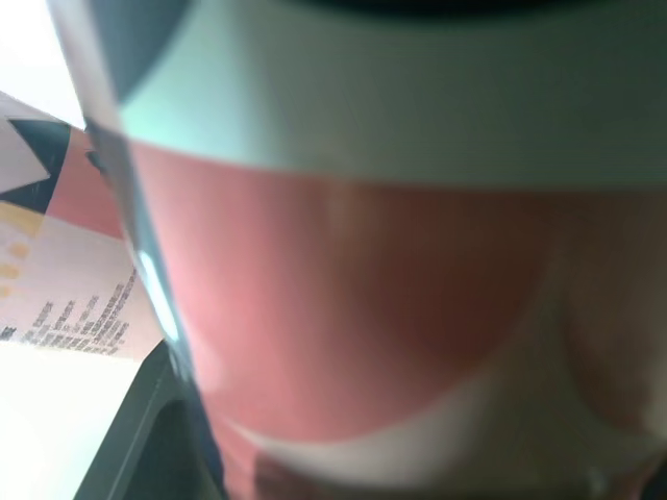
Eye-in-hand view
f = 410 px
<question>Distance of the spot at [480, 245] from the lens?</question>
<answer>6.1cm</answer>
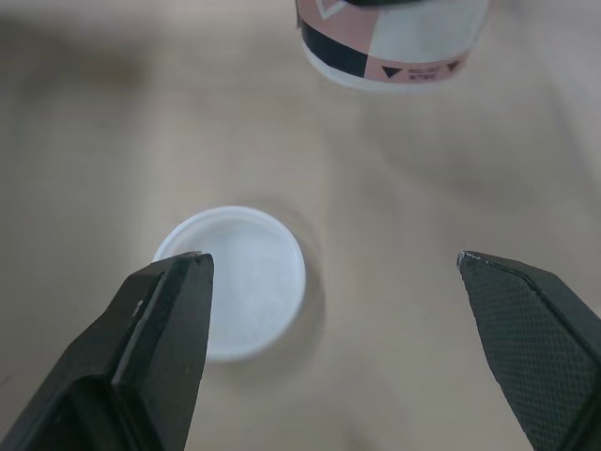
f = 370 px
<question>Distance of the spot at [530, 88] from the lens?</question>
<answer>21.4cm</answer>
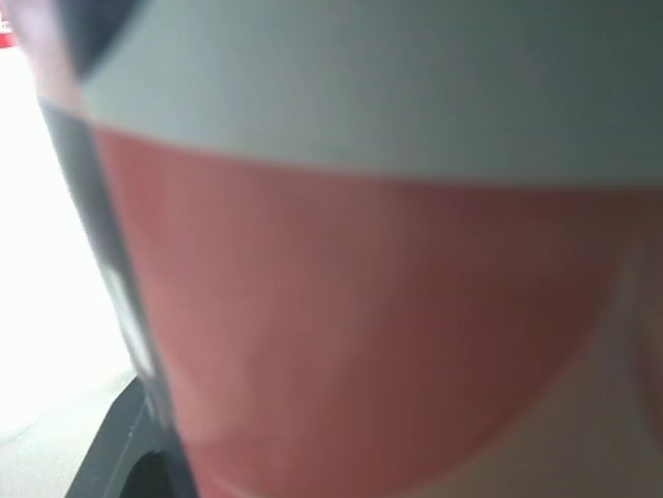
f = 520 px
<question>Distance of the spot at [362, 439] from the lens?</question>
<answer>5.6cm</answer>
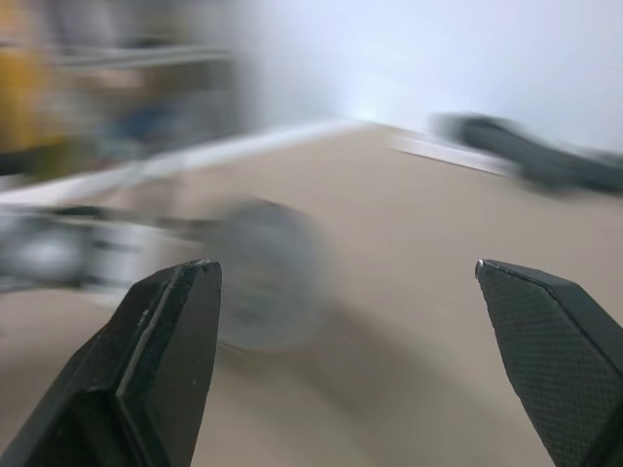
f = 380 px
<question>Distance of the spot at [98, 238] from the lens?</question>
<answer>23.9cm</answer>
